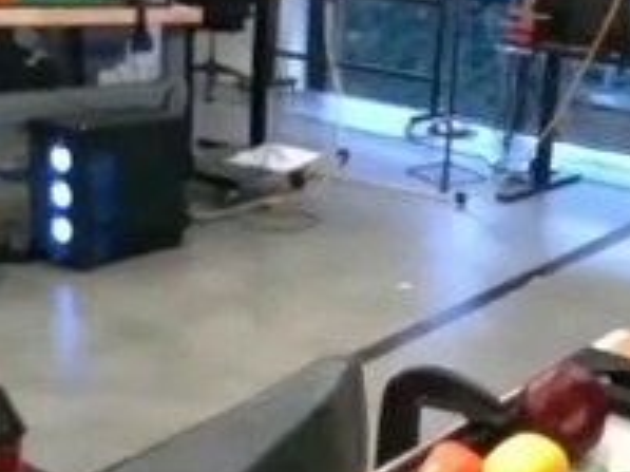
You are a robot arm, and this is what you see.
closer to camera: pixel (315, 261) or pixel (422, 343)? pixel (422, 343)
Given pixel (403, 397) and pixel (517, 312), return the one farther from the camera. pixel (517, 312)
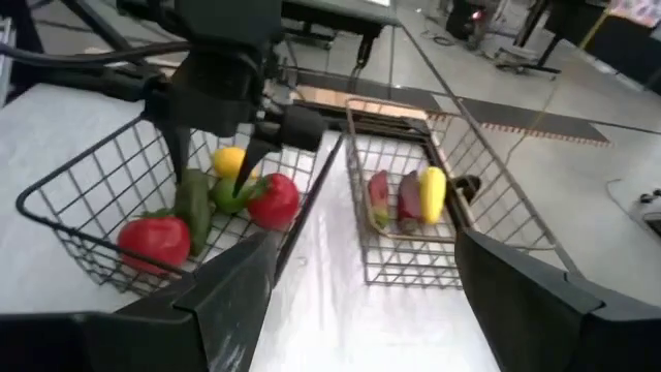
closer to camera: pixel (640, 89) or pixel (346, 53)? pixel (346, 53)
Given pixel (572, 284) and pixel (407, 89), return the one farther from the camera. pixel (407, 89)
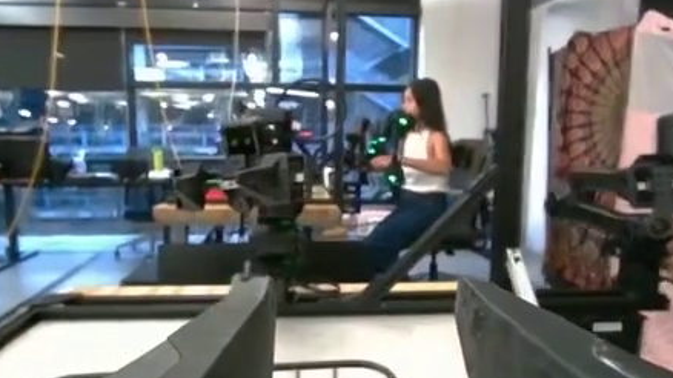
closer to camera: pixel (538, 152) or pixel (520, 349)? pixel (520, 349)
Given pixel (292, 123) and pixel (92, 163), return the one farther from the camera. pixel (92, 163)
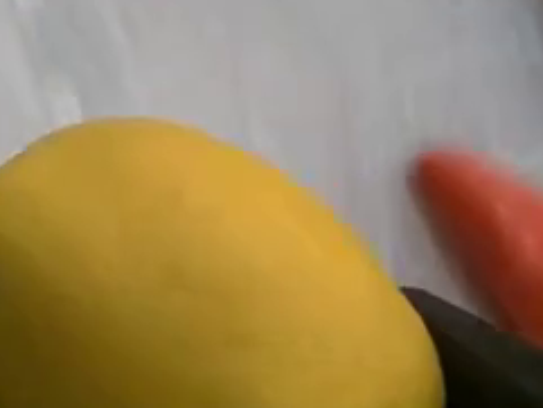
closer to camera: pixel (505, 46) or pixel (210, 244)? pixel (210, 244)
Given pixel (451, 231) and pixel (118, 188), return the one farther from the camera. pixel (451, 231)
